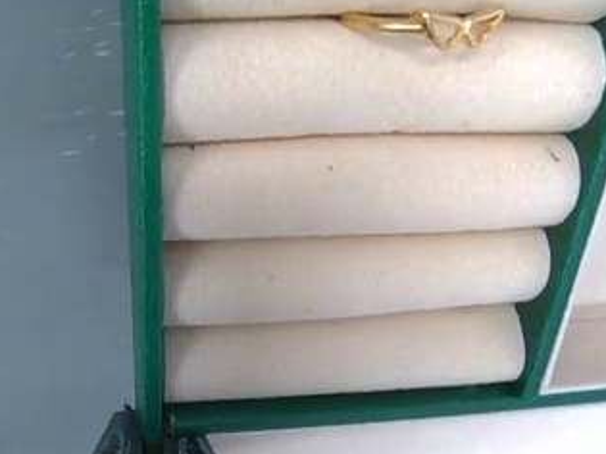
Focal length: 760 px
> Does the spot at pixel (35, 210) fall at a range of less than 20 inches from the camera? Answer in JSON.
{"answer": true}
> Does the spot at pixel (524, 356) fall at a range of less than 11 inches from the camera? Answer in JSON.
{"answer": true}
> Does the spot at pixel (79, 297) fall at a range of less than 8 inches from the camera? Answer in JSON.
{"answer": false}
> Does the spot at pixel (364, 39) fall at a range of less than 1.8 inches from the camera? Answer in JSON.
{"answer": false}
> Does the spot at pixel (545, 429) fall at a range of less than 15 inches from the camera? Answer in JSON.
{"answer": true}
